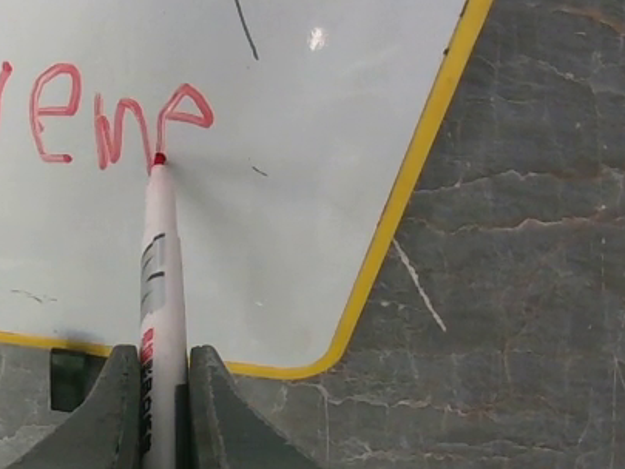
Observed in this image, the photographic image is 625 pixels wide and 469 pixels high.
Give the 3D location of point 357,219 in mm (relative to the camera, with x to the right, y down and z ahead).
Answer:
(12, -4, 206)

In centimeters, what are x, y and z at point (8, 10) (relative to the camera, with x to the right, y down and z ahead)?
(-7.4, -5.6, 15.6)

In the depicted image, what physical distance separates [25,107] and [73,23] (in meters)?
0.029

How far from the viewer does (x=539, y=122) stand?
0.315 m

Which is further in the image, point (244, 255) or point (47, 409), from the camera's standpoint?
point (47, 409)

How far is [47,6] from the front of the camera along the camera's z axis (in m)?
0.157

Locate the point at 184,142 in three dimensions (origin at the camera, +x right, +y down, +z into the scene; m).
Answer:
(-0.036, -0.026, 0.185)

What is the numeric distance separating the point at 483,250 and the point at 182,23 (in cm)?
18.3

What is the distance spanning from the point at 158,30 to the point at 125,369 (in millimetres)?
87

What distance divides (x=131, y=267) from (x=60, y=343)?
0.051 m

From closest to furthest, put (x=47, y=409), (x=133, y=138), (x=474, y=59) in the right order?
(x=133, y=138) → (x=47, y=409) → (x=474, y=59)

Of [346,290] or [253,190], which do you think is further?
[346,290]

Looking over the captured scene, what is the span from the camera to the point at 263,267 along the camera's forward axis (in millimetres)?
218

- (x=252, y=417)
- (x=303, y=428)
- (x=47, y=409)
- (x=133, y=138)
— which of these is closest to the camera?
(x=252, y=417)

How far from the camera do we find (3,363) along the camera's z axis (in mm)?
254

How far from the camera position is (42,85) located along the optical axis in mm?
170

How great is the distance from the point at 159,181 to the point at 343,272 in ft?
0.231

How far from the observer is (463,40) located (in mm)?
170

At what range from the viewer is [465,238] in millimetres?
302

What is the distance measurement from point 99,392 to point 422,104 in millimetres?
114

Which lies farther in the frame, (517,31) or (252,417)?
(517,31)

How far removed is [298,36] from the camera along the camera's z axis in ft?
0.549

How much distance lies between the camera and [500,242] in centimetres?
30.5
